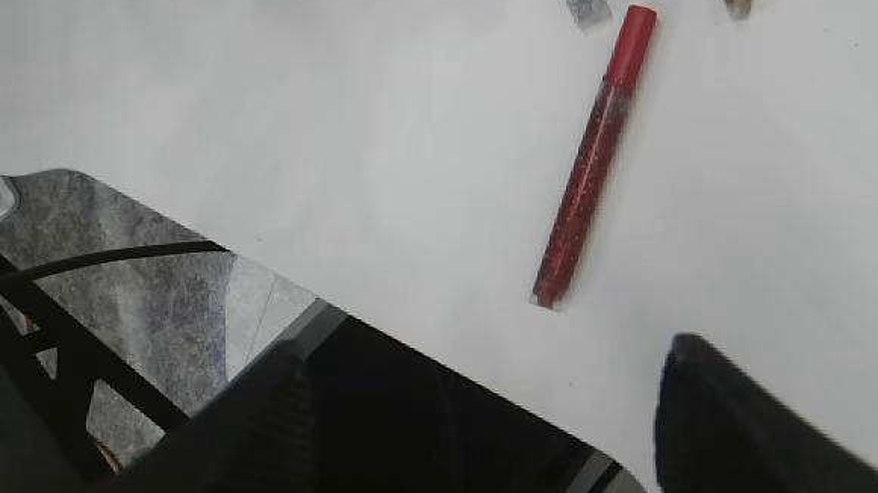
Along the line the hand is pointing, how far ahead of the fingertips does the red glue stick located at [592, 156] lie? 185 mm in the pointing direction.
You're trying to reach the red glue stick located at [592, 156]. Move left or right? Right for the red glue stick located at [592, 156].
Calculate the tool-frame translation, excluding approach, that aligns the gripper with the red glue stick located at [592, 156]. The gripper should go 50 mm right and 36 mm down.
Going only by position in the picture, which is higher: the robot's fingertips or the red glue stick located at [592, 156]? In the picture, the red glue stick located at [592, 156] appears higher than the robot's fingertips.
